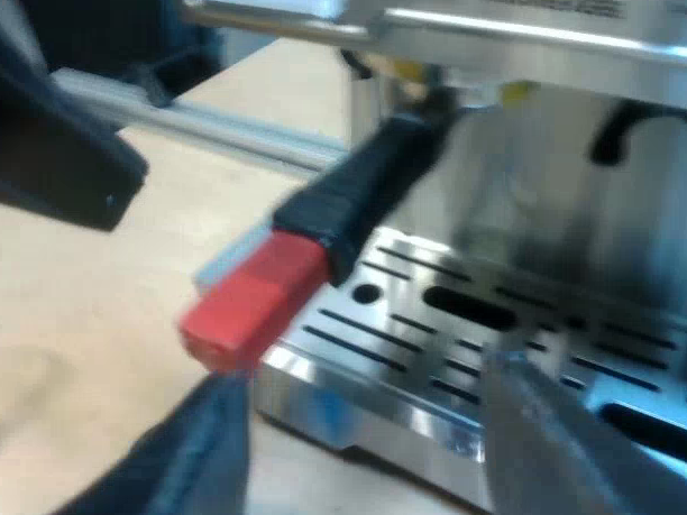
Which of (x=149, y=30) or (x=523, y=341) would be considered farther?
(x=149, y=30)

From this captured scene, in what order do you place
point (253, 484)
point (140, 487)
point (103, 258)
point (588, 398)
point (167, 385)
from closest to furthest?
point (140, 487) < point (588, 398) < point (253, 484) < point (167, 385) < point (103, 258)

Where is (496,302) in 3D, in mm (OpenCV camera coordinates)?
(85, 25, 379)

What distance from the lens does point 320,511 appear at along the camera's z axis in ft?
1.154

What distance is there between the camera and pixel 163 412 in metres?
0.413

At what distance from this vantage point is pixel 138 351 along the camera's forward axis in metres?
0.455

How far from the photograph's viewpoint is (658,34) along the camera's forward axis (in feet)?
0.577

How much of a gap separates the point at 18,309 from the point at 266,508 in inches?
10.14

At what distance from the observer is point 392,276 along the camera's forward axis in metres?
0.404

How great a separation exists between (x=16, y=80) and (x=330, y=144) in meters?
0.428

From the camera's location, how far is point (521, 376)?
107 mm

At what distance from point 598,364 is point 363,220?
17.8 cm

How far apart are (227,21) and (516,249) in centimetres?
21.3

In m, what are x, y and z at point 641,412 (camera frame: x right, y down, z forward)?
(0.137, 0.071, 0.315)

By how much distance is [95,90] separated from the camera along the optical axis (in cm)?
72.9

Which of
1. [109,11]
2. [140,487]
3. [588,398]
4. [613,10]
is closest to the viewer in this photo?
[140,487]

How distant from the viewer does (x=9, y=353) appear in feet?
1.519

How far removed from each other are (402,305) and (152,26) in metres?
0.637

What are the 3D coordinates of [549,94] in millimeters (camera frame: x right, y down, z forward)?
(100, -79, 335)

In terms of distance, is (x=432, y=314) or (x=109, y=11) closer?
(x=432, y=314)

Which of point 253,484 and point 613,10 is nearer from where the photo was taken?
point 613,10

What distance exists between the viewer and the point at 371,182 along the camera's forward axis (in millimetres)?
232

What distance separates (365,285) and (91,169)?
0.748 ft
